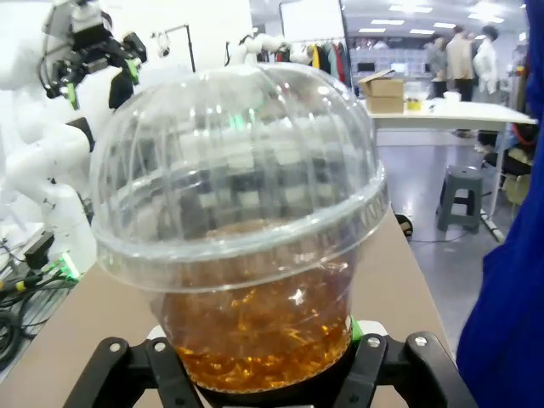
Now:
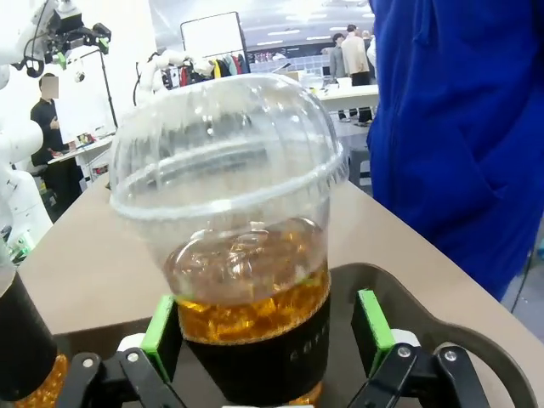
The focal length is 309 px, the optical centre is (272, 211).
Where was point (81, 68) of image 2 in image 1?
[165, 43]
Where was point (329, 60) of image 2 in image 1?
[431, 57]
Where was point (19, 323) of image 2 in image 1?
moved
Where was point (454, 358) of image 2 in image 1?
on the gripper
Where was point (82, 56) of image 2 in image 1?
[168, 31]
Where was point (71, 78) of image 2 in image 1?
[155, 52]
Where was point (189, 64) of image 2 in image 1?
[286, 50]
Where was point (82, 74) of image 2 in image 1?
[166, 49]
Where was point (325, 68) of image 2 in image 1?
[426, 65]
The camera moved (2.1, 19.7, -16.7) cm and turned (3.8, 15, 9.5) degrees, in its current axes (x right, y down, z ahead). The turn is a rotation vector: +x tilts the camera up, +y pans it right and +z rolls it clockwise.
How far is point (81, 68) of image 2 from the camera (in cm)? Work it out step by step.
Same point in image 1: (165, 43)
Lens distortion: too large to triangulate
Depth by eye ≈ 214.1 cm
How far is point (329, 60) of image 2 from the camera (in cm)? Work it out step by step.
Same point in image 1: (431, 57)
Lens distortion: too large to triangulate
Depth by eye ≈ 500.8 cm
